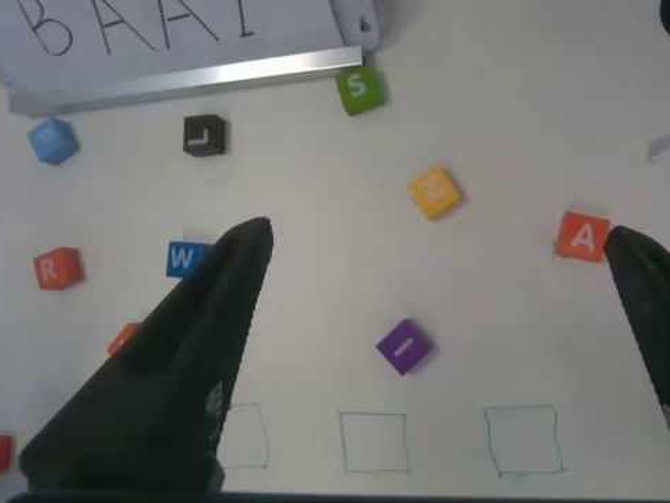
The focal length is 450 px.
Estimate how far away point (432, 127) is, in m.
0.352
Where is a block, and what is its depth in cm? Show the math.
Position in the image: (57, 264)
Opposite edges: (36, 274), (78, 264)
Size in pixels = √((78 − 36)² + (274 − 264)²) = 43 px
Real size ≈ 3.5 cm
Depth = focal length × real size ÷ size in pixels = 450 × 3.5 ÷ 43 = 36.6 cm
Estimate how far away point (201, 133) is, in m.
0.368
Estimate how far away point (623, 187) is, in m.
0.325
